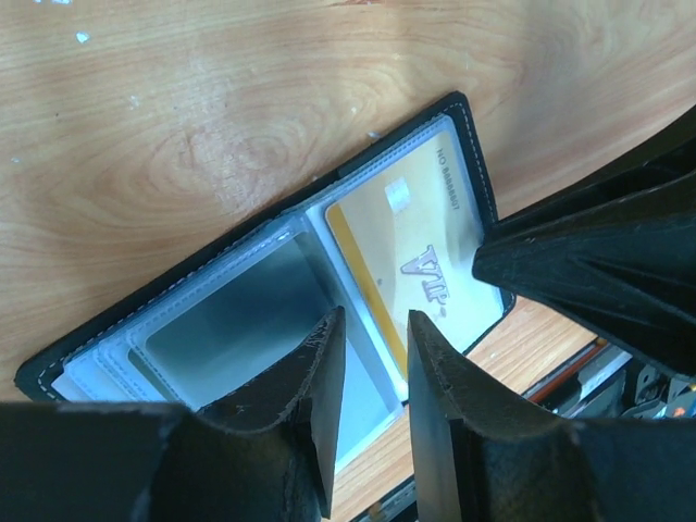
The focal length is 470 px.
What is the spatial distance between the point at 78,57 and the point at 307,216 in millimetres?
66

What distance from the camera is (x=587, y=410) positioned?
11.91 inches

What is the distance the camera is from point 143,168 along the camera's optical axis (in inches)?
4.84

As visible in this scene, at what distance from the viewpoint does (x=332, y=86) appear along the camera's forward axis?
0.141 meters

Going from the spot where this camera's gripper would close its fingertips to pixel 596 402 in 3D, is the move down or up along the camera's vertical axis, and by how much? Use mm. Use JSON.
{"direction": "down", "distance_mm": 78}

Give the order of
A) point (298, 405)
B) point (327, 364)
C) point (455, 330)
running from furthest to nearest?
point (455, 330), point (327, 364), point (298, 405)

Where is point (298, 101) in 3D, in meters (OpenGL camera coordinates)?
(-0.014, 0.046, -0.138)

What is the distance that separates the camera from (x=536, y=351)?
24.5cm

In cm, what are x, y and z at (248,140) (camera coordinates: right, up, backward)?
(-2.8, 3.4, -13.4)

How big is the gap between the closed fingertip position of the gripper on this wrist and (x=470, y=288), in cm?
5.5

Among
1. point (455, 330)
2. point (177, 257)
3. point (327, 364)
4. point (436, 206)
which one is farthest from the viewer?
point (455, 330)

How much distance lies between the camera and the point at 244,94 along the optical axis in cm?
13.0

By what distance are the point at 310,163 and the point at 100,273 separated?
65 mm

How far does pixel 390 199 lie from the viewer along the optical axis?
0.502ft

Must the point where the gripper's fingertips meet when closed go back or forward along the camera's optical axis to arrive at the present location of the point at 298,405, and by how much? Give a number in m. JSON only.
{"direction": "back", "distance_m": 0.071}

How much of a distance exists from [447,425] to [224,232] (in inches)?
3.71

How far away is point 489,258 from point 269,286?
0.251 feet

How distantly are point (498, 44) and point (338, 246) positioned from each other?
9.7 centimetres

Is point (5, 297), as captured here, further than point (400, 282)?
No

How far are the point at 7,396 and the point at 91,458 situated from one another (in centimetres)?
11.6

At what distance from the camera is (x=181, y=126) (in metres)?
0.124

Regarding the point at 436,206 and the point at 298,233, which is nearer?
the point at 298,233

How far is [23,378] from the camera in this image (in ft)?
0.398

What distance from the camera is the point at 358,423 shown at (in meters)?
0.172

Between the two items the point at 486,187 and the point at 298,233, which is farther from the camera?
the point at 486,187

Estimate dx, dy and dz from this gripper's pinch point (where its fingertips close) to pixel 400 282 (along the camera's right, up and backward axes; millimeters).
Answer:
(10, 11, -17)

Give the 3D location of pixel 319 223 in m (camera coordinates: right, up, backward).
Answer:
(-0.008, 0.011, -0.142)
